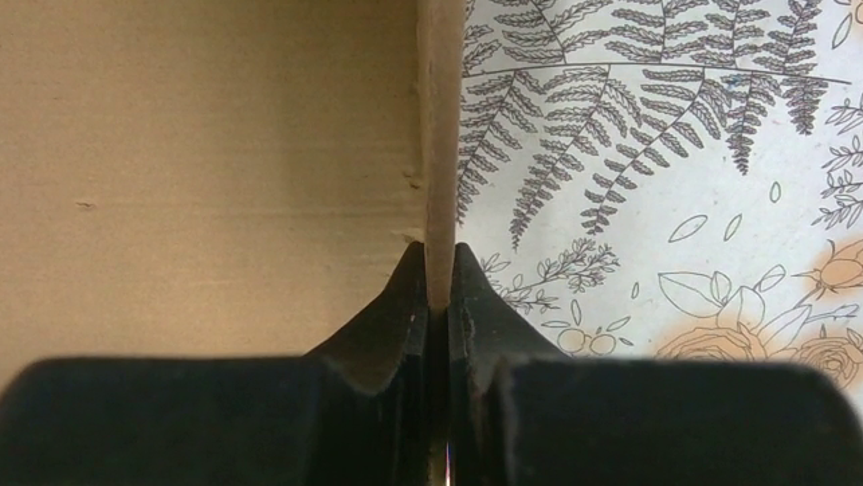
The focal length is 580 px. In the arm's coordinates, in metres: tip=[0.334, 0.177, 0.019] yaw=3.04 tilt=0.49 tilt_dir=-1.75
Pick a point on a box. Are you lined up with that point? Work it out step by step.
Box: pixel (167, 23)
Spot straight below the gripper: (438, 228)
Gap right in the image ≈ -0.064 m
Gap up in the image ≈ 0.057 m
Image right, in the arm's axes = (cos(yaw), sin(yaw)) = (cos(3.04), sin(3.04)) = (-0.995, 0.101)
Image up, in the arm's axes = (-sin(yaw), cos(yaw)) = (-0.101, -0.995)
Move = gap right × image right + gap up × image up = -0.064 × (-0.995, 0.101) + 0.057 × (-0.101, -0.995) = (0.058, -0.063) m
New position = tip + move = (0.334, 0.177) + (0.058, -0.063) = (0.392, 0.114) m
Distance to move = √(0.058² + (-0.063)²) = 0.086 m
Lined up (within 0.02 m)? 0.086 ≥ 0.02, so no
